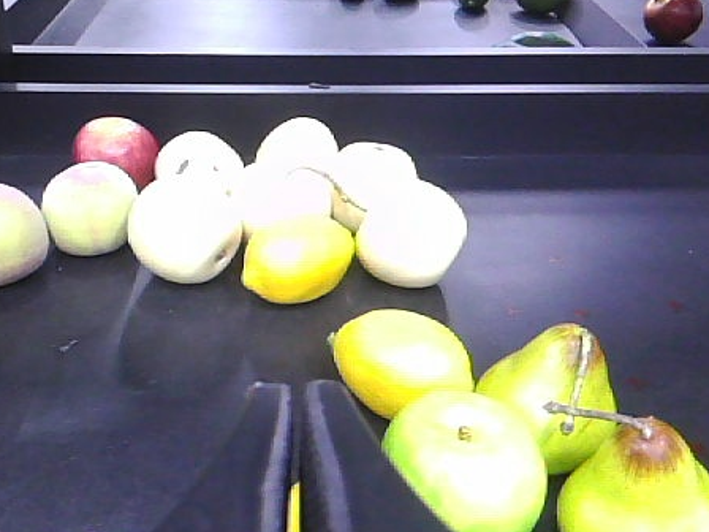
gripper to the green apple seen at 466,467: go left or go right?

Going by the photo, right.

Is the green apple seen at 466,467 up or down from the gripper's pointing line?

You'd move down.

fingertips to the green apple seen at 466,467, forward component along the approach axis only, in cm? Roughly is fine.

20 centimeters along the approach axis.

